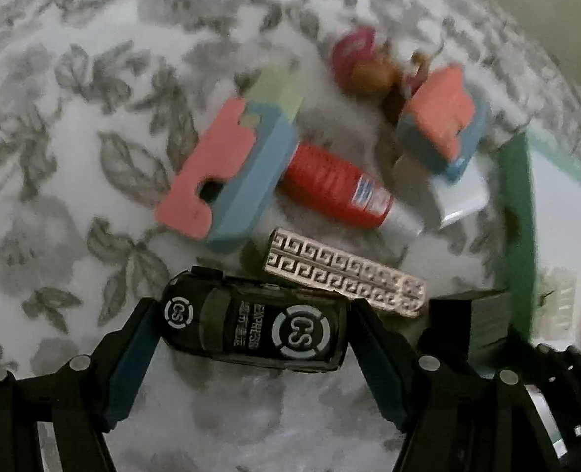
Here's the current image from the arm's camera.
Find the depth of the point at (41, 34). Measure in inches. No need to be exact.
Approx. 5 inches.
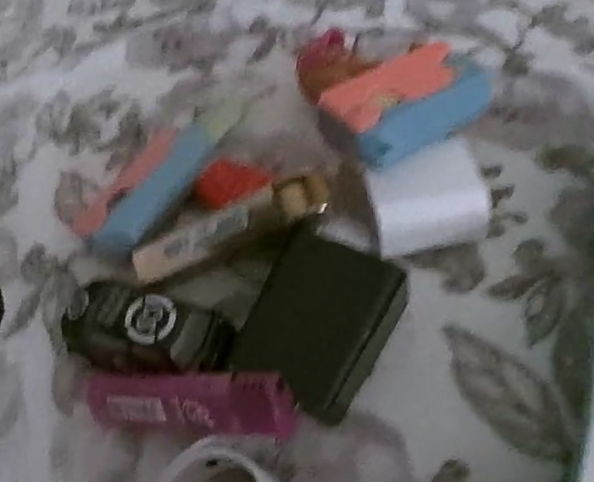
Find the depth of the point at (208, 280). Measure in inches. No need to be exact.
Approx. 8 inches.
